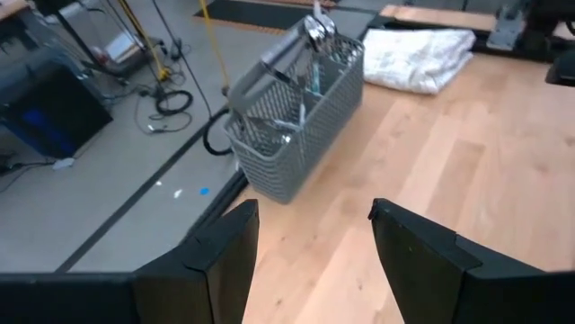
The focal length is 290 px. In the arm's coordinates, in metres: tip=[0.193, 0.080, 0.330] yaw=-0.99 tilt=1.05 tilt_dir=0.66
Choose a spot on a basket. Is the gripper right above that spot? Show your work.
Basket: at (296, 147)
Going straight down, the gripper lands: below the picture
Error right in the picture ≈ -0.036 m
Error up in the picture ≈ 0.260 m
Picture right, in the arm's axes = (cos(yaw), sin(yaw)) = (cos(-0.99), sin(-0.99)) = (0.549, -0.836)
Picture up, in the arm's axes = (-sin(yaw), cos(yaw)) = (0.836, 0.549)
Move = error right * picture right + error up * picture up = -0.036 * (0.549, -0.836) + 0.260 * (0.836, 0.549) = (0.198, 0.173) m
Goal = tip + move = (0.193, 0.080) + (0.198, 0.173) = (0.391, 0.253) m
Distance to move = sqrt(0.198^2 + 0.173^2) = 0.263 m
Lined up (within 0.02 m)? 0.263 >= 0.02, so no
